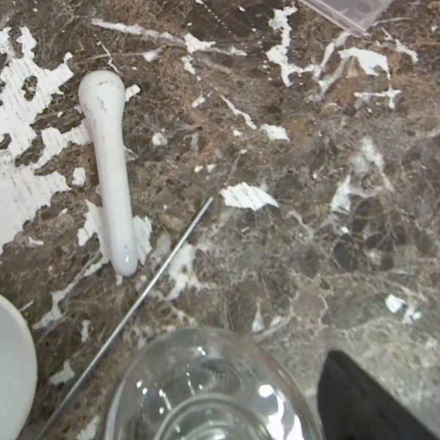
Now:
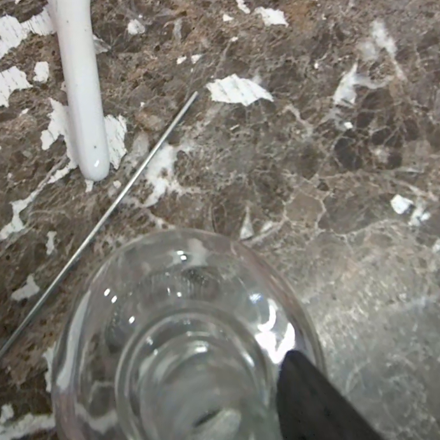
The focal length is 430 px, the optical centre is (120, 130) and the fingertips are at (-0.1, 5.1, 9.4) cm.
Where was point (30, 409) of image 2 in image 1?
out of view
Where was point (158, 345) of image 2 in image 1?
[185, 432]
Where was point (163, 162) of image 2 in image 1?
[184, 259]
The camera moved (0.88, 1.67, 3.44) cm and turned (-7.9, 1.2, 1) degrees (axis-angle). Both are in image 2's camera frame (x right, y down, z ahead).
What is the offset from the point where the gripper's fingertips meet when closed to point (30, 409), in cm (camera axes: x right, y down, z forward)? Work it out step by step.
In image 1: out of view, so can't triangulate
Estimated depth ≈ 16.3 cm
Right of the camera ≈ -3.4 cm
Down from the camera ≈ 9.9 cm
Offset = (right, down, depth) − fingertips = (-3.4, 9.9, 16.3) − (-0.1, 5.1, 9.4) = (-3.3, 4.8, 6.9) cm
If I closed now, would that point be between the fingertips? no
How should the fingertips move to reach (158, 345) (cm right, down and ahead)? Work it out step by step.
In image 1: (185, 432)
Lens distortion: small
With the camera's turn undone = (185, 432) rotated by (7.9, -1.2, -1) degrees = (175, 349)
Parallax in x = 175 − 158 = 17 px
Pixels from centre = 175 − 120 = 55 px
Depth = (focal length × move right − pixels from centre × move ahead) ÷ parallax = (430 × 0.88 − 55 × 3.44) ÷ 17 = (378.4 − 189.2) ÷ 17 = 189.2 ÷ 17 = 11.1 cm
Right of the camera ≈ 1.0 cm
Down from the camera ≈ 5.2 cm
Offset = (right, down, depth) − fingertips = (1.0, 5.2, 11.1) − (-0.1, 5.1, 9.4) = (1.1, 0.1, 1.7) cm
If I closed now, would that point be between the fingertips? maybe
